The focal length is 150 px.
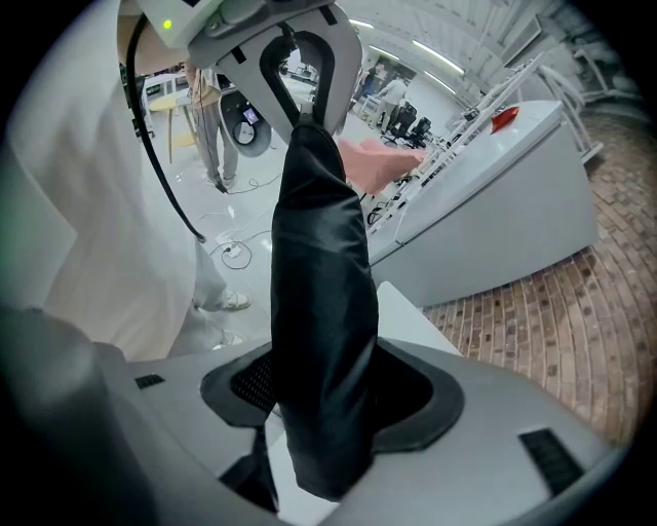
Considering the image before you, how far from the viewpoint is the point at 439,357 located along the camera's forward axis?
2.55 inches

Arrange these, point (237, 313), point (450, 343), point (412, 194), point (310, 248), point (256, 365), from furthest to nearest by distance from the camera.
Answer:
point (412, 194) > point (237, 313) > point (450, 343) > point (310, 248) > point (256, 365)

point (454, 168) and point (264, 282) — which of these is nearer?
point (454, 168)

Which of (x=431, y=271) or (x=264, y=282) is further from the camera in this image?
(x=264, y=282)

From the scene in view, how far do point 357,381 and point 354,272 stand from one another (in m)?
0.066

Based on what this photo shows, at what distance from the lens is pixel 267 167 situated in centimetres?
148.1

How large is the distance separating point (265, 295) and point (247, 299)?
13.3 cm

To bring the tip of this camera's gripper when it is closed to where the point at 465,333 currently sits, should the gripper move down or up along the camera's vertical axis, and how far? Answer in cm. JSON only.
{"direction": "down", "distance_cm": 34.9}

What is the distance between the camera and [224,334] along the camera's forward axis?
2.888 ft

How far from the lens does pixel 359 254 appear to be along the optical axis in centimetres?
10.1

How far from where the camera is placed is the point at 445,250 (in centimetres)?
65.6

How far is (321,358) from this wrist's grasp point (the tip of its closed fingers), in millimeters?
28

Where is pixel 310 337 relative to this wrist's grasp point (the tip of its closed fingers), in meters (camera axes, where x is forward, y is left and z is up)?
(-0.024, 0.004, 0.010)

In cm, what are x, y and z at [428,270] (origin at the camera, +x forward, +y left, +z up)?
(80.6, -56.1, -4.9)

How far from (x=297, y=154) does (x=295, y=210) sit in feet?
0.166

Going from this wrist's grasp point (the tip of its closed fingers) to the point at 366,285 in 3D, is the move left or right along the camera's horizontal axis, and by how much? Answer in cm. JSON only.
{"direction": "right", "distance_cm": 3.1}

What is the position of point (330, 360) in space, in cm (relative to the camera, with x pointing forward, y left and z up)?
(7.9, 0.0, -5.5)

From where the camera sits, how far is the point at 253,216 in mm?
1265

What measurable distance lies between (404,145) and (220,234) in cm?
390.0

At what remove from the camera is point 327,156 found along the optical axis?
0.113m

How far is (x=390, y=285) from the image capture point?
0.573 m

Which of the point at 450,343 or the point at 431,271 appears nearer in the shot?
the point at 450,343

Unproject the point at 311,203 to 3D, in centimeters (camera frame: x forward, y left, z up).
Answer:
(10.4, 1.3, 4.1)

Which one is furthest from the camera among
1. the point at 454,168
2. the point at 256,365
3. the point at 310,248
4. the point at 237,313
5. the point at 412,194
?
the point at 412,194

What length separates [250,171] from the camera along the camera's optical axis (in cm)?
139.9

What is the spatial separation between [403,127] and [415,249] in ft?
11.975

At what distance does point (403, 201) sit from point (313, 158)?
1.505 m
